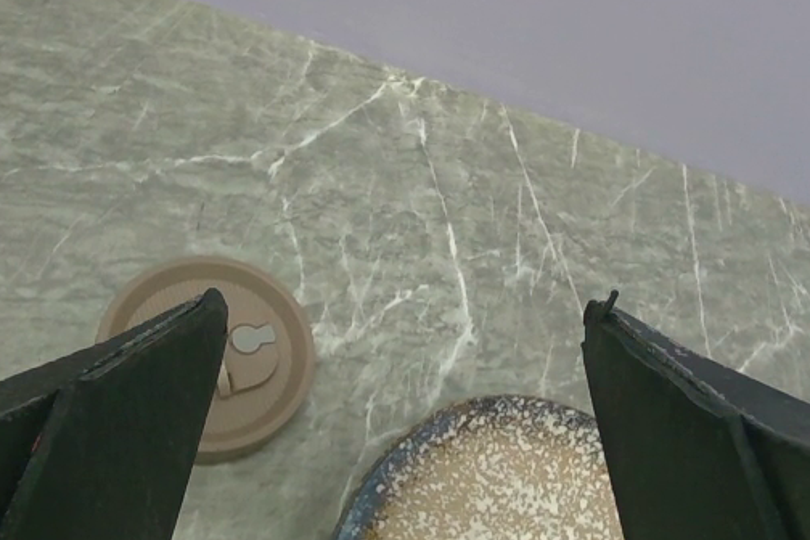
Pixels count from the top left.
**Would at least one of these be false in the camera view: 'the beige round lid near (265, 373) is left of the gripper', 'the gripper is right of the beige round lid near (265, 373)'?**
No

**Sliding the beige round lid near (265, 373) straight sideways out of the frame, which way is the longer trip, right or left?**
Right

